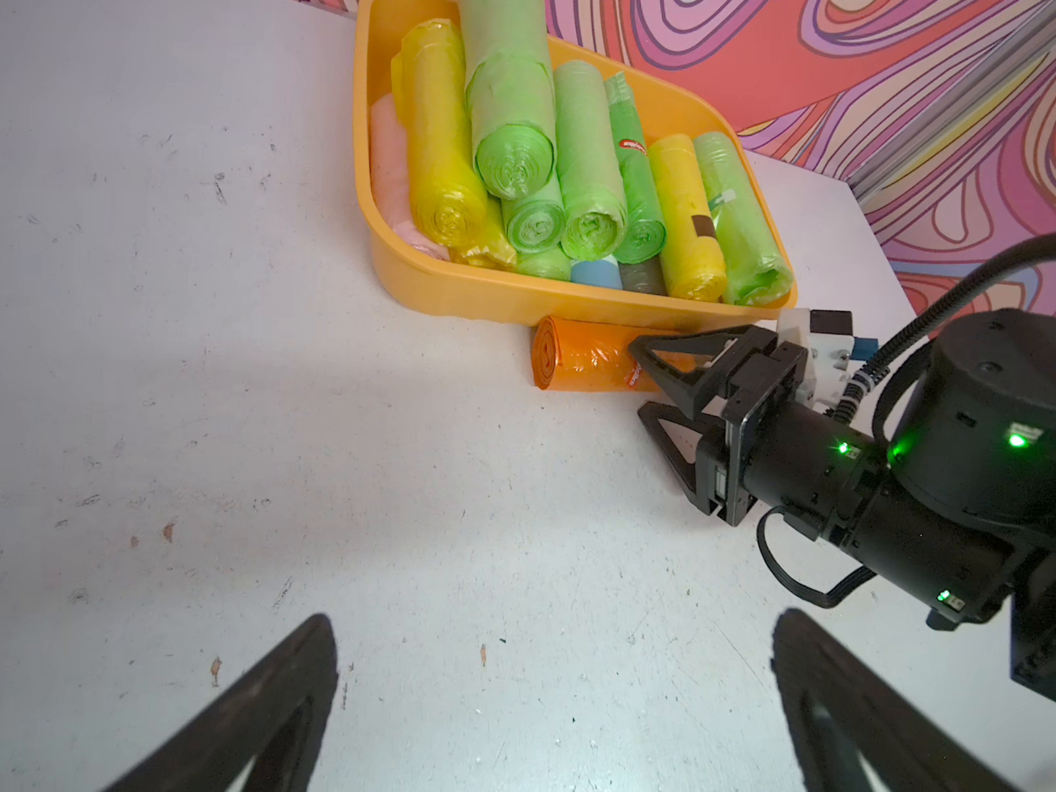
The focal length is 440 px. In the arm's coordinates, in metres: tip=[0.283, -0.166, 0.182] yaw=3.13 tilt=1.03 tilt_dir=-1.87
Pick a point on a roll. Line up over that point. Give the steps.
Roll: at (582, 357)
Where the gripper would land: (413, 645)
Gap right in the image ≈ 0.078 m
Gap up in the image ≈ 0.156 m
Image right, in the arm's axes = (cos(yaw), sin(yaw)) = (cos(3.13), sin(3.13)) = (-1.000, 0.012)
Image up, in the arm's axes = (-sin(yaw), cos(yaw)) = (-0.012, -1.000)
Move = gap right × image right + gap up × image up = 0.078 × (-1.000, 0.012) + 0.156 × (-0.012, -1.000) = (-0.080, -0.155) m
Target = tip + move = (0.283, -0.166) + (-0.080, -0.155) = (0.203, -0.321) m
Distance to move = √((-0.080)² + (-0.155)²) = 0.174 m
Already lined up (within 0.02 m)? 0.174 ≥ 0.02, so no
